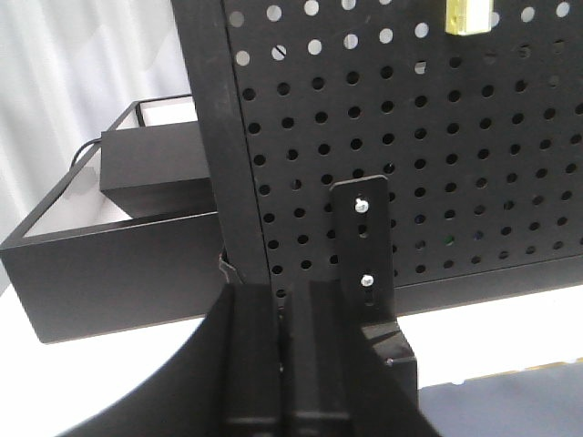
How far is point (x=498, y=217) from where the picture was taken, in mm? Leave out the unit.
244

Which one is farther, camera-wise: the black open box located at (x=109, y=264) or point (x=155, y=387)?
black open box located at (x=109, y=264)

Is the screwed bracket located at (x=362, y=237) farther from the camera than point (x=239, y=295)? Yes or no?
yes

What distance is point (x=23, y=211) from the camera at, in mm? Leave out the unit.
937

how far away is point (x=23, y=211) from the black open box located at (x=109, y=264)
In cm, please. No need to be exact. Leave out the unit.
80

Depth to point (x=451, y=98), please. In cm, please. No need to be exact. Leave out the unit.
22

